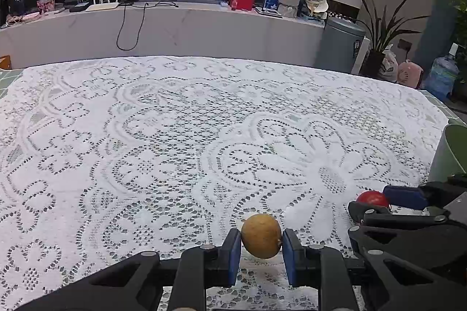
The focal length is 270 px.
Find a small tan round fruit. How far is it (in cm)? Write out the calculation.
Pixel: (259, 231)
Edges: (261, 214), (261, 258)
Size in pixels = 258 - 214 = 44 px
True size ~ 2.6 cm
Distance from the camera = focal length * true size / size in pixels = 270 * 2.6 / 44 = 16.0 cm
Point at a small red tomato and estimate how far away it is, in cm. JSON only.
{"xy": [371, 197], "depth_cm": 22.9}
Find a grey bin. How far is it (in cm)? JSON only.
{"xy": [342, 36], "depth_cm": 141.7}
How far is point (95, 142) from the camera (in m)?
0.239
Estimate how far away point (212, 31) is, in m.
1.434
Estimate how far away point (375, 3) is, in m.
1.689
